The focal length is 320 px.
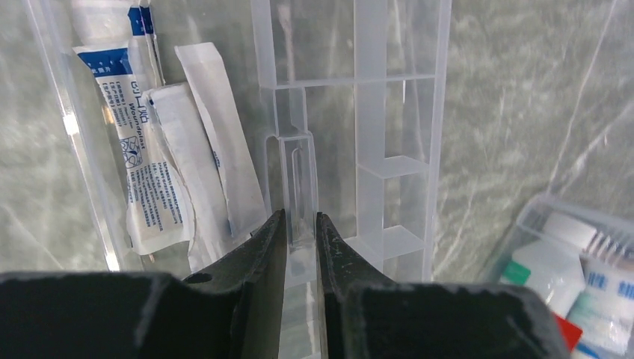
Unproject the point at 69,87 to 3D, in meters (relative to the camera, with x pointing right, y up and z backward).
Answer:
(-0.095, 0.036, -0.122)

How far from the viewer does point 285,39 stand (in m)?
0.15

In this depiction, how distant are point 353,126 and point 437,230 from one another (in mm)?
99

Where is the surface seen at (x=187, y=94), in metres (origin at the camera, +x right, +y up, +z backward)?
(-0.050, 0.034, -0.124)

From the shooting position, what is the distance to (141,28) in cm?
11.5

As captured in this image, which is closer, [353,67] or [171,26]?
[171,26]

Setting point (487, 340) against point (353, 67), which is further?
point (353, 67)

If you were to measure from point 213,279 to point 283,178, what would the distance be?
0.08 metres

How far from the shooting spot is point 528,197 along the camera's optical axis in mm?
241

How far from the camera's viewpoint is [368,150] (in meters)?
0.17

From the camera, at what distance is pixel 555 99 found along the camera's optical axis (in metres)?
0.22

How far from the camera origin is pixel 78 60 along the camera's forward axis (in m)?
0.12

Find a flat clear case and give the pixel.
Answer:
(389, 112)

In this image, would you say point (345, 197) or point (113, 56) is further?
point (345, 197)

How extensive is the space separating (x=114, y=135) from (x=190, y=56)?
4.7 cm

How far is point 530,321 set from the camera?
0.102 ft

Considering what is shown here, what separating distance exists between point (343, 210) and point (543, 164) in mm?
164

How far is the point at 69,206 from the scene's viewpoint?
0.13 m
